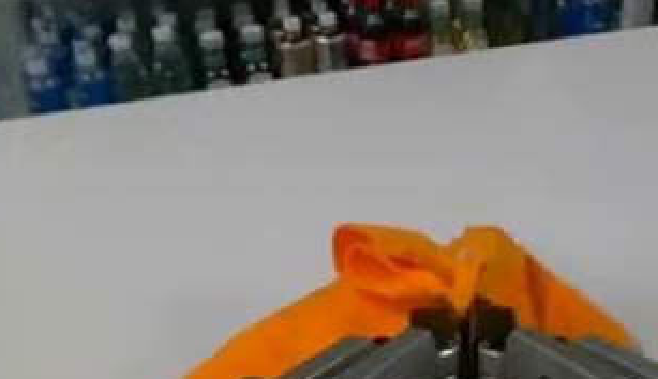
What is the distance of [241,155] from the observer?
49.6 cm

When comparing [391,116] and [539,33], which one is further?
[539,33]

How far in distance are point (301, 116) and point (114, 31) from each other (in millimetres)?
939

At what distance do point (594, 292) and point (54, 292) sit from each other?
11.16 inches

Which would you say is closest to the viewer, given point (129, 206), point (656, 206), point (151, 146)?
point (656, 206)

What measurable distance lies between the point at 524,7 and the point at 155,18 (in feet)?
2.251

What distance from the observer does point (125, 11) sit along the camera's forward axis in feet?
4.431

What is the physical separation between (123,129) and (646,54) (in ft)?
1.404

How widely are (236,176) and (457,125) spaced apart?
159mm

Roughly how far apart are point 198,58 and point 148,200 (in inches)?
35.66

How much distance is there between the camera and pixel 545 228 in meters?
0.397

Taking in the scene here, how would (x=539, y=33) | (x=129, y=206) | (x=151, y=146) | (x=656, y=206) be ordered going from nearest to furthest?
(x=656, y=206) → (x=129, y=206) → (x=151, y=146) → (x=539, y=33)

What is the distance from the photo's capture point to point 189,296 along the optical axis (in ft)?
1.256

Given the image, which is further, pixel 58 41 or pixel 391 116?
pixel 58 41

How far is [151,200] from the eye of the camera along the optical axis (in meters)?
0.462

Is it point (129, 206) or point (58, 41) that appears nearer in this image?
point (129, 206)

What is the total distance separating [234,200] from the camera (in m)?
0.453

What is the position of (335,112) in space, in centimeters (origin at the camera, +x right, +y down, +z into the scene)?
(0.6, -5.8, 53.4)

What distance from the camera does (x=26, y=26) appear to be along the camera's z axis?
55.48 inches

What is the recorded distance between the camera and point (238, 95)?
571mm

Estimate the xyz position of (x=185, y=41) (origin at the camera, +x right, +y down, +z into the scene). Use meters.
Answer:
(-0.259, -0.272, 1.325)

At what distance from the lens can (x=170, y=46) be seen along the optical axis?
1.266m

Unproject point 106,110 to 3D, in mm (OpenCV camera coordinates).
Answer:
(-170, -62, 568)
